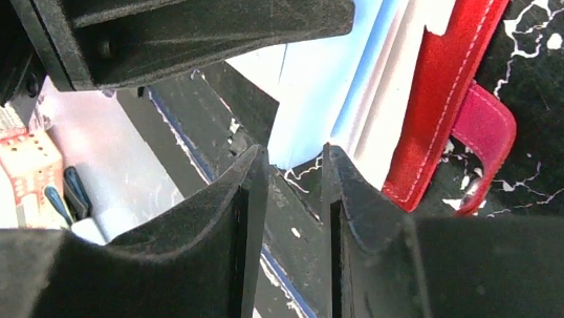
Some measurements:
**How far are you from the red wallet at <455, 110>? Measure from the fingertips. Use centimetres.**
Looks like 5.8 centimetres.

